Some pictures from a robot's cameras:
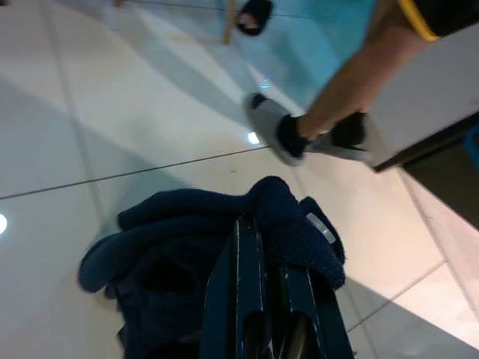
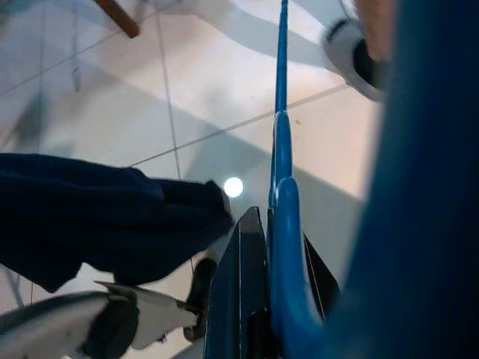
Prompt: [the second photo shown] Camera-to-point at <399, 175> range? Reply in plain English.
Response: The distance between the lens and the point at <399, 175> is 3.1 inches.

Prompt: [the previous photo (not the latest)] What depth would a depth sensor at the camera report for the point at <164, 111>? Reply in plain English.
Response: The estimated depth of the point at <164, 111> from the camera is 34.4 inches.

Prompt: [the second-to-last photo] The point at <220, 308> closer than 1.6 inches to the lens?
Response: no

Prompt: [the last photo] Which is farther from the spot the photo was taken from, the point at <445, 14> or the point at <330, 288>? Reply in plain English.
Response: Between the point at <445, 14> and the point at <330, 288>, the greater distance from the camera belongs to the point at <445, 14>.

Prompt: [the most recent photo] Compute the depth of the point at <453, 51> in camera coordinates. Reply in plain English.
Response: The image puts the point at <453, 51> at a depth of 3.7 inches.

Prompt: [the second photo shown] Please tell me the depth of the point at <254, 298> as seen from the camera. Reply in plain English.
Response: The point at <254, 298> sits 2.6 inches from the camera.

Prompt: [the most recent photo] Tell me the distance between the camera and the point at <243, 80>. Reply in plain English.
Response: The point at <243, 80> is at a depth of 35.7 inches.

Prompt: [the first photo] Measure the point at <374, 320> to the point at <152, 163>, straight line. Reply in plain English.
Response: The actual distance between the point at <374, 320> and the point at <152, 163> is close to 31.5 inches.

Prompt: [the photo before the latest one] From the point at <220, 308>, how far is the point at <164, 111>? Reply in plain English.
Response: The straight-line distance between the point at <220, 308> and the point at <164, 111> is 33.9 inches.

